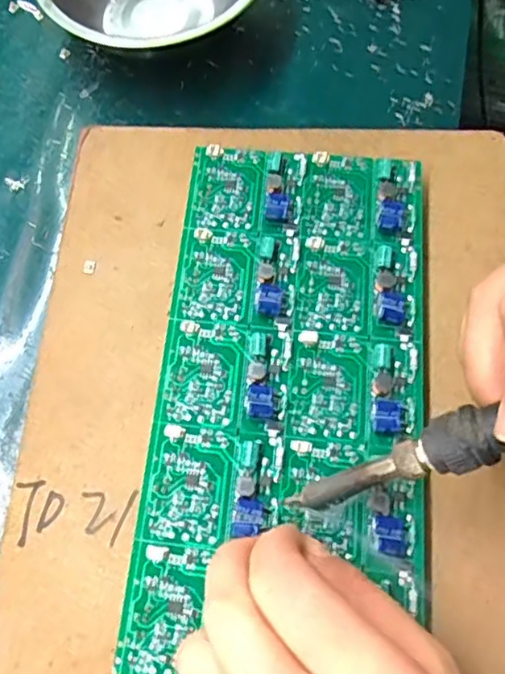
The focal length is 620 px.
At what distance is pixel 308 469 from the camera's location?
24.2 cm

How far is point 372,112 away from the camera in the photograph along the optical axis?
34.0cm

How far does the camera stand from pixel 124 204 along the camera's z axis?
30.1 cm

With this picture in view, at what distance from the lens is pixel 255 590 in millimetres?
179

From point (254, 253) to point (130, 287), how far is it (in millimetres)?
60

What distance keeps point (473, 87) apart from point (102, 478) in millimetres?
623

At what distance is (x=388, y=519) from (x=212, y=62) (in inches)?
10.72

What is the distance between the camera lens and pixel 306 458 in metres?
0.24

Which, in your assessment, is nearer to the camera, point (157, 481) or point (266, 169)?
point (157, 481)

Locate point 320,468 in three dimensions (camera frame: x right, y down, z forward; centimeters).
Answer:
(2.6, 5.1, 24.3)

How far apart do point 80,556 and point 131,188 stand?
17.3 cm

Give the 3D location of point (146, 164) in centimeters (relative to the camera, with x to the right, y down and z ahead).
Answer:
(-5.4, -8.9, 31.0)

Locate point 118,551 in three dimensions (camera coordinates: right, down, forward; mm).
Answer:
(-53, 85, 244)

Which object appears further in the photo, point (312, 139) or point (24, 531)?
point (312, 139)

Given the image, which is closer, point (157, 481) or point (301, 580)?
point (301, 580)

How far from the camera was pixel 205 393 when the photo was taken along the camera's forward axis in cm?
25.3

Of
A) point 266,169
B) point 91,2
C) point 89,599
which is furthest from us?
point 91,2

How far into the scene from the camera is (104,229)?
0.967ft

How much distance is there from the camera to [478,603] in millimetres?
238

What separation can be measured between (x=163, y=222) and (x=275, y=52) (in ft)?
0.47

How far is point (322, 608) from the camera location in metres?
0.17

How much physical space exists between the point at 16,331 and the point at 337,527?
173mm

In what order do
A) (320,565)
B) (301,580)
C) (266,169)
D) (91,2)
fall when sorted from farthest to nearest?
(91,2) → (266,169) → (320,565) → (301,580)
